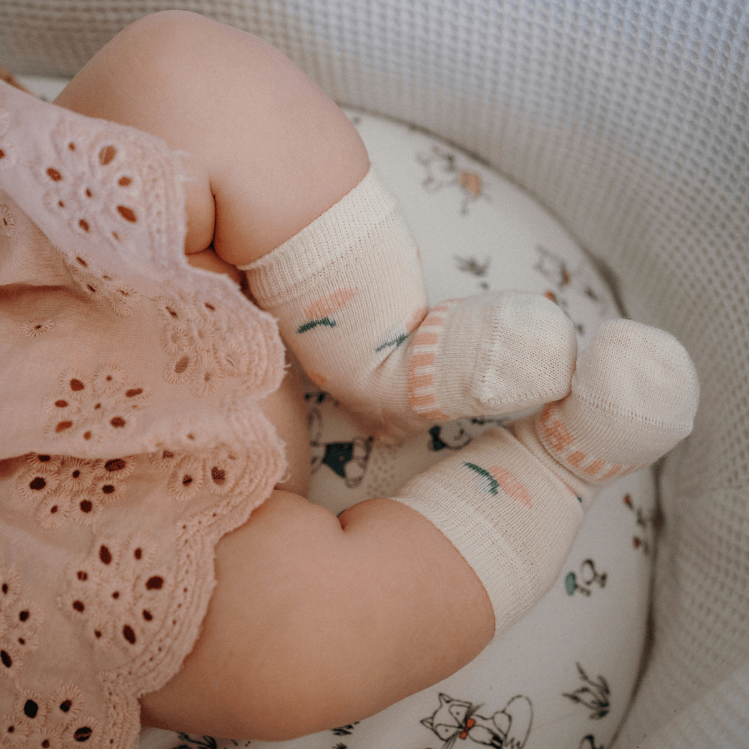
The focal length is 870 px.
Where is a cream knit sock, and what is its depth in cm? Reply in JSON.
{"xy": [396, 332], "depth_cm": 32.6}
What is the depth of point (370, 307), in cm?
31.7
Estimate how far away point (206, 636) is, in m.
0.276
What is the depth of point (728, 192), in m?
0.346
